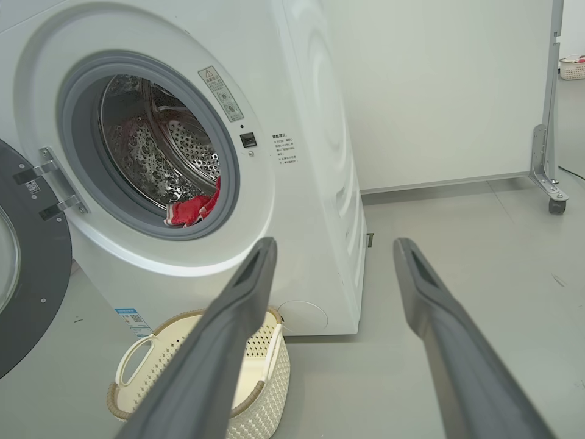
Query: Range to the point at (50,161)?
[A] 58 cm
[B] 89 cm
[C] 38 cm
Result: A
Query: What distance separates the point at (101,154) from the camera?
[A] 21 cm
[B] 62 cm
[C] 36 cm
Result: B
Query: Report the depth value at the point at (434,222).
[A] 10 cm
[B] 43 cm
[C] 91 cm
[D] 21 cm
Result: C
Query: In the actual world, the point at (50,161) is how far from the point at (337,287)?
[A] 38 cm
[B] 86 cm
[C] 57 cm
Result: C
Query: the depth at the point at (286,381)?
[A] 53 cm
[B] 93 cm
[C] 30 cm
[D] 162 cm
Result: A
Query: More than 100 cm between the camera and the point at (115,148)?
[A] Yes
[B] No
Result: B
